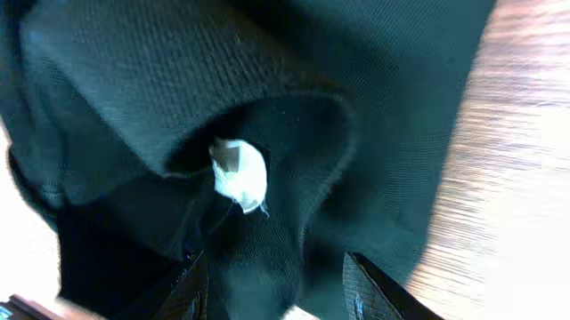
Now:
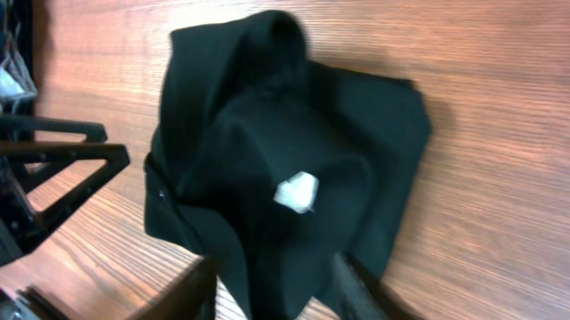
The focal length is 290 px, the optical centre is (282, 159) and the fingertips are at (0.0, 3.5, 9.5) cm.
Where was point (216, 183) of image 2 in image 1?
[103, 177]
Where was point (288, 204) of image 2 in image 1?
[231, 197]
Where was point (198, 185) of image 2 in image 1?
[77, 186]
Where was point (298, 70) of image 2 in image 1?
out of view
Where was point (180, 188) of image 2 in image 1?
[54, 197]
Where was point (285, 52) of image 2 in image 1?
out of view
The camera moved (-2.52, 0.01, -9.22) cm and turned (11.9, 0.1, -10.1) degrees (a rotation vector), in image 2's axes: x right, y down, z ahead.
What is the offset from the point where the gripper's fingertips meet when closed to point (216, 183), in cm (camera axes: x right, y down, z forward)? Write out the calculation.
In image 1: (103, 177)
Lens distortion: small
Corrected for the turn = (103, 177) rotated by (-11.9, -0.1, 10.1) degrees = (92, 206)
Parallax in x = 92 - 216 = -124 px
Pixels from centre = 92 - 282 = -190 px
Depth = (focal length × move right - pixels from centre × move ahead) / parallax = (290 × (-2.52) - (-190) × (-9.22)) / (-124) = (-730.8 - 1751.8) / (-124) = -2482.6 / (-124) = 20.0 cm
Right of the camera = (x - centre x) × depth / focal length = (216 - 282) × 20.0 / 290 = -4.6 cm
Down from the camera = (y - centre y) × depth / focal length = (183 - 159) × 20.0 / 290 = 1.7 cm
From the fingertips = (right, down, depth) - fingertips = (-4.6, 1.7, 20.0) - (0.0, 3.5, 9.5) = (-4.6, -1.8, 10.5) cm
If I closed now, would that point be between the fingertips? no
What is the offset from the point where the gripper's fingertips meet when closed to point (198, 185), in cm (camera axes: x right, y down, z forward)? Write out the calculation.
In image 1: (77, 186)
Lens distortion: small
Corrected for the turn = (77, 186) rotated by (-11.9, -0.1, 10.1) degrees = (63, 210)
Parallax in x = 63 - 198 = -135 px
Pixels from centre = 63 - 282 = -219 px
Depth = (focal length × move right - pixels from centre × move ahead) / parallax = (290 × (-2.52) - (-219) × (-9.22)) / (-135) = (-730.8 - 2019.18) / (-135) = -2749.98 / (-135) = 20.4 cm
Right of the camera = (x - centre x) × depth / focal length = (198 - 282) × 20.4 / 290 = -5.9 cm
Down from the camera = (y - centre y) × depth / focal length = (185 - 159) × 20.4 / 290 = 1.8 cm
From the fingertips = (right, down, depth) - fingertips = (-5.9, 1.8, 20.4) - (0.0, 3.5, 9.5) = (-5.9, -1.7, 10.9) cm
If I closed now, would that point be between the fingertips? no
